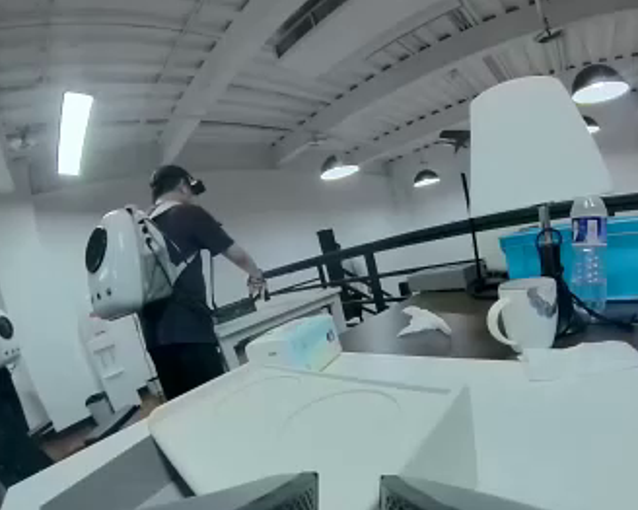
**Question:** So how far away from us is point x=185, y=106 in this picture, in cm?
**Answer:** That's 333 cm.

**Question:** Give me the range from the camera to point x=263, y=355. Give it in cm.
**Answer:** It's about 43 cm away.

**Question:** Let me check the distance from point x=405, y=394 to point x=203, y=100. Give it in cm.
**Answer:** The distance is about 367 cm.

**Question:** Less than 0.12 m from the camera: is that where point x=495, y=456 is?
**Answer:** no

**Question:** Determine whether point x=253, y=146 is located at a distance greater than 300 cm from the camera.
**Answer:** yes

